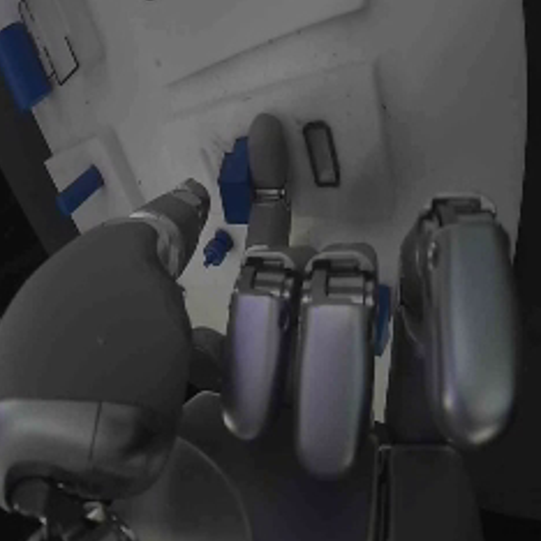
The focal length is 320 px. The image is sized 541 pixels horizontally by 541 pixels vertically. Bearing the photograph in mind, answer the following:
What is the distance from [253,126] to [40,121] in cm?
26.7

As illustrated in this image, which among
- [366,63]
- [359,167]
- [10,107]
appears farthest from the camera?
[10,107]

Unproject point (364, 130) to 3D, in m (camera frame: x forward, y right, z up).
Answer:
(0.106, 0.034, 0.039)

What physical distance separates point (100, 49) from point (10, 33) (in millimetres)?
106

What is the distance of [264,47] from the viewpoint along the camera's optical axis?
112mm

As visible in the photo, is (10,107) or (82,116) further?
(10,107)

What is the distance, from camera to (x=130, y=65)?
0.491ft

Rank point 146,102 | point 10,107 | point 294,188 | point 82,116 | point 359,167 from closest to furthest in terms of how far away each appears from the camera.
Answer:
point 359,167
point 294,188
point 146,102
point 82,116
point 10,107

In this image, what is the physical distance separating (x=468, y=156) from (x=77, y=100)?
0.247m

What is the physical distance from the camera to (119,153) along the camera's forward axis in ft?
0.643

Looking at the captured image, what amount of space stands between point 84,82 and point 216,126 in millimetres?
123

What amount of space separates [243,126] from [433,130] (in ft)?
0.253

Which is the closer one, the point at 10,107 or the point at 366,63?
the point at 366,63

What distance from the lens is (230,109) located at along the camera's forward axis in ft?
0.422

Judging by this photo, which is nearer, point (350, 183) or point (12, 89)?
point (350, 183)

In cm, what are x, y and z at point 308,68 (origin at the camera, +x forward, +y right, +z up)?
(10.9, 1.6, 6.1)

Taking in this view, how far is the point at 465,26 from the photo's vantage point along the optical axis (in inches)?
2.97

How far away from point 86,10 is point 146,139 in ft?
0.252

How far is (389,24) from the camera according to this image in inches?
3.40

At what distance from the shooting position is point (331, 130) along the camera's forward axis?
112mm

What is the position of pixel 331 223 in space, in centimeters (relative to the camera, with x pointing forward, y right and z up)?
(14.5, 2.9, 1.7)

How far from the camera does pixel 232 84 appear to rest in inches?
5.07

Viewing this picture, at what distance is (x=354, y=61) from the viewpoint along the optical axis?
99mm
